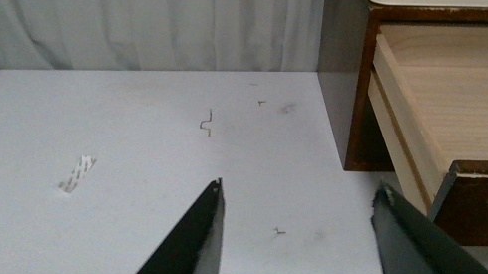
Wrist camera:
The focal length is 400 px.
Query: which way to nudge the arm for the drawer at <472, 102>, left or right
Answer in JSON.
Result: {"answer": "right"}
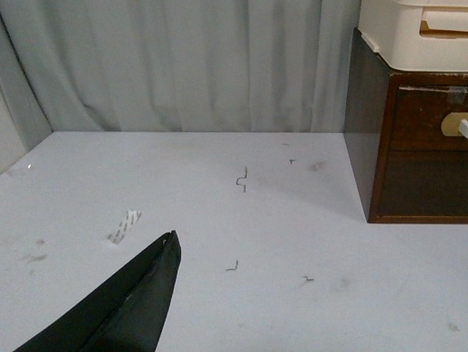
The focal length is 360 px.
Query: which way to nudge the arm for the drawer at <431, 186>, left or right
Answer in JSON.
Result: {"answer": "right"}
